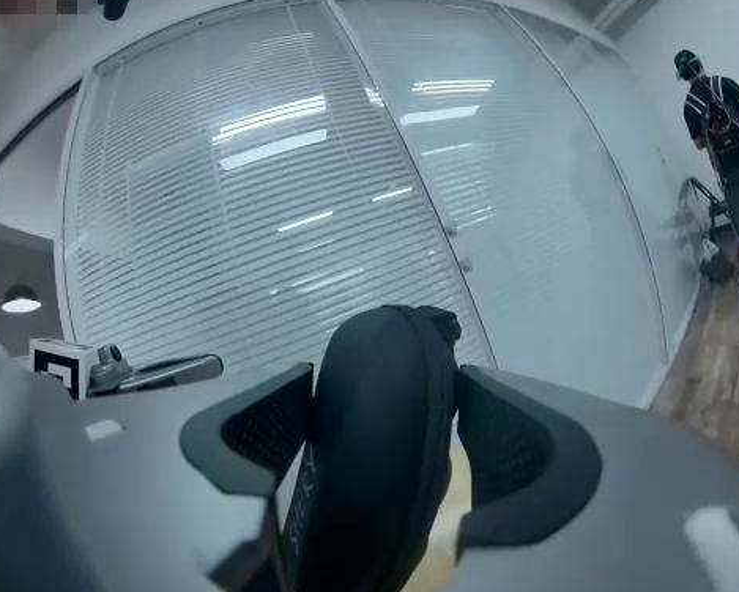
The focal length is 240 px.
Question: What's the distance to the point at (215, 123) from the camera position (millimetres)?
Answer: 503 mm

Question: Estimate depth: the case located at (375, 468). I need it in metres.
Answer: 0.090 m

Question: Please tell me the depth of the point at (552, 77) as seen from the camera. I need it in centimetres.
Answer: 69.9 cm

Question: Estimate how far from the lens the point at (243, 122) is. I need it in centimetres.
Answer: 51.2 cm

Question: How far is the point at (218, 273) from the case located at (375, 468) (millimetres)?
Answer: 567 mm

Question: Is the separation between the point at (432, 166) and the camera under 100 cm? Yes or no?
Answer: Yes

